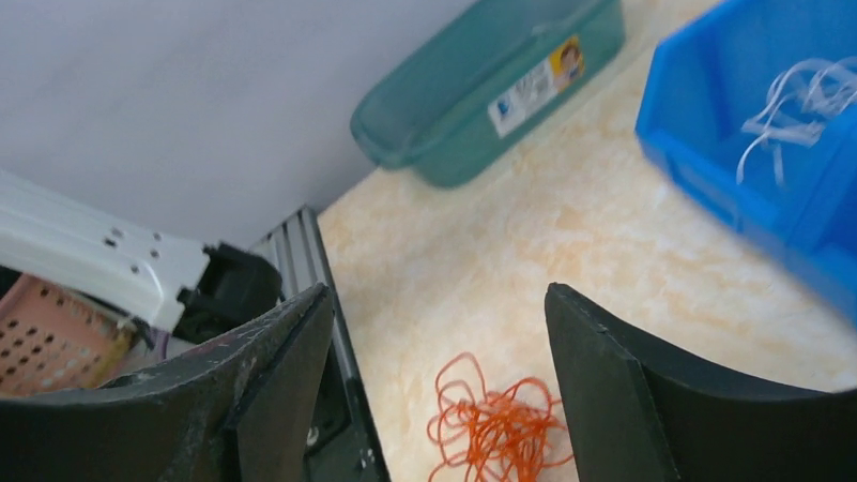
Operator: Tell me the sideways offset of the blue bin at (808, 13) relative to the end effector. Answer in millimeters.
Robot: It comes to 264 mm right.
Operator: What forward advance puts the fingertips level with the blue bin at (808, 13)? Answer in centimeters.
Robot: Approx. 25.5 cm.
